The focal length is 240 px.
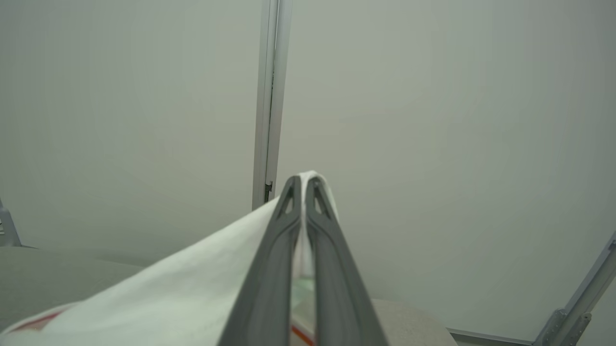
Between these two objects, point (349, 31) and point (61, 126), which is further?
point (61, 126)

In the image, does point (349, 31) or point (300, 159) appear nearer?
point (349, 31)

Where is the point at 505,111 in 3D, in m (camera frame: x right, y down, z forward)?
(0.511, -0.151, 0.587)

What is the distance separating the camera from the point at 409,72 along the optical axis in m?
0.583

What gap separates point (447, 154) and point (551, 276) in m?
0.563

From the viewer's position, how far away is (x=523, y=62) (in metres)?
0.550

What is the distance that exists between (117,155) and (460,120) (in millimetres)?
985

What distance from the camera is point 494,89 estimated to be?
0.575m

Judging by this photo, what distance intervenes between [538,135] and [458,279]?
1.590 ft

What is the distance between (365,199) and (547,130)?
0.508 meters

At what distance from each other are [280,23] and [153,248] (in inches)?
31.99

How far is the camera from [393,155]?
2.120 feet

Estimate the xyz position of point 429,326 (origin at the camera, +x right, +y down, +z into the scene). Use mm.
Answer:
(253, 320, 470)

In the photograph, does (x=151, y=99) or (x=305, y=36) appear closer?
(x=305, y=36)

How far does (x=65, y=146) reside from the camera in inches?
27.76

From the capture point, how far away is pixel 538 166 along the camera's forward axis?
2.026 ft

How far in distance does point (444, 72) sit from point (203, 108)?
0.633m

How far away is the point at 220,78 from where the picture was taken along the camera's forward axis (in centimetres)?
62.2

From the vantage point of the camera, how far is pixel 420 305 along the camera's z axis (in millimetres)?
780

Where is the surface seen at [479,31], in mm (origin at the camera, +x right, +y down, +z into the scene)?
(411, -330, 542)

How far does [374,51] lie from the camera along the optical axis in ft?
1.890
